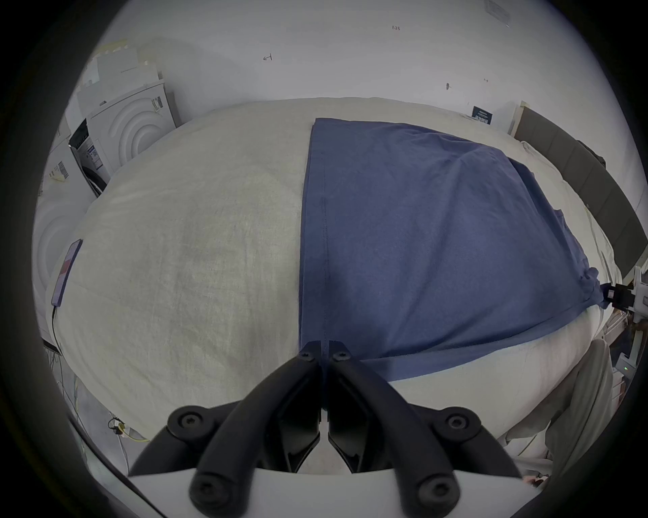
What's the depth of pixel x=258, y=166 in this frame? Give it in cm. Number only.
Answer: 24.5
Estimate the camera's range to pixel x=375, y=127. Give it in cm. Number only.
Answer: 33.0
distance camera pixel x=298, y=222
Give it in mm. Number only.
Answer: 182
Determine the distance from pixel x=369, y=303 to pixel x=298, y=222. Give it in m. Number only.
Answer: 0.101
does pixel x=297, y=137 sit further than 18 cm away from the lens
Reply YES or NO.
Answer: YES
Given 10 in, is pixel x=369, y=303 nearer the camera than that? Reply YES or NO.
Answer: YES
